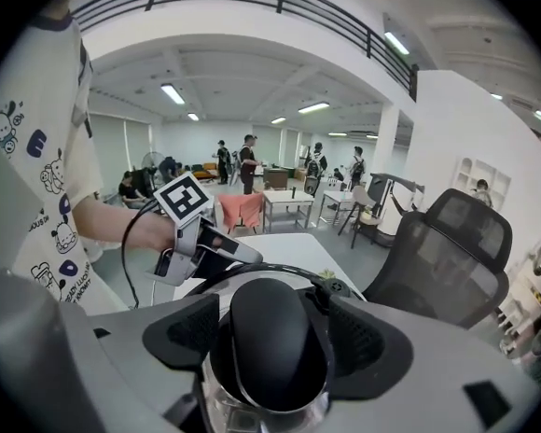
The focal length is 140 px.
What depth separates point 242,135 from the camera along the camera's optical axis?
533.8cm

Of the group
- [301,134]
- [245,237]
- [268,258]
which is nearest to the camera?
[268,258]

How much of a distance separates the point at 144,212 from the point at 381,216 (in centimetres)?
247.4

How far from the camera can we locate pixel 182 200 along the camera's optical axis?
0.173m

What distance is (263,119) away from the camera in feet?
16.617

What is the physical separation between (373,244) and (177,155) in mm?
6652

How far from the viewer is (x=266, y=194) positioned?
85.03 inches

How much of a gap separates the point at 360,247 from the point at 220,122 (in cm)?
611.2

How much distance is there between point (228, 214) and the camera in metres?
1.962

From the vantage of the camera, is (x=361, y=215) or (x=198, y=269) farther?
(x=361, y=215)

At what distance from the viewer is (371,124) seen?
11.969ft

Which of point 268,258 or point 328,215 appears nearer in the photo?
point 268,258

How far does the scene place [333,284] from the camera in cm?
12.7

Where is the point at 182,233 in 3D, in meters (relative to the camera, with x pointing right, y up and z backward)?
(-0.112, -0.021, -0.162)

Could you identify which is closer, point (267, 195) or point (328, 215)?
point (267, 195)

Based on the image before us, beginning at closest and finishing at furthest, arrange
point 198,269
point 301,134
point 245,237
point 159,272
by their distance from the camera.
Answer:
1. point 159,272
2. point 198,269
3. point 245,237
4. point 301,134

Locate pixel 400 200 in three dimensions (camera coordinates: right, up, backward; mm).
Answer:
(1865, 267, -1588)

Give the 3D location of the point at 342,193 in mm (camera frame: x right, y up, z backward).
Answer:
(1312, 430, -2390)

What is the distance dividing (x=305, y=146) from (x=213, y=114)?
3.805 meters

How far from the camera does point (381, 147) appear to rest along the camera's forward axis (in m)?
2.062

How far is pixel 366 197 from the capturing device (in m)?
1.815

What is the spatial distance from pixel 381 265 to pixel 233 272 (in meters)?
2.100

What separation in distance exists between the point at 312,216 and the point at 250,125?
4753 mm
